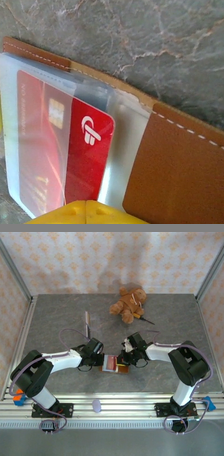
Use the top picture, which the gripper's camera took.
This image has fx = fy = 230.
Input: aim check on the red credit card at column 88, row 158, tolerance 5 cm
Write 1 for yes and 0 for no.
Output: 1
